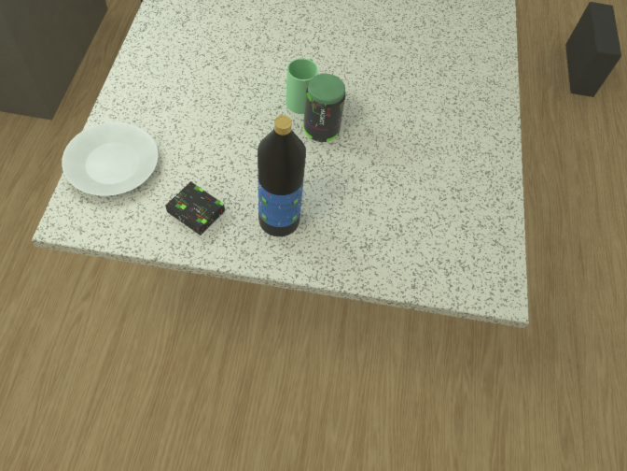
which nearer the bottle seen at x=280, y=178 or the jar seen at x=324, y=107: bottle
which nearer the point at x=237, y=206 or the point at x=76, y=71: point at x=237, y=206
depth order the box seen at x=195, y=207 vs the point at x=229, y=78 - farther: point at x=229, y=78
lens-to-plate seen at x=109, y=159 distance (meters): 1.30
3D distance between the plate seen at x=109, y=159 and the bottle seen at x=280, y=178 (meters): 0.46
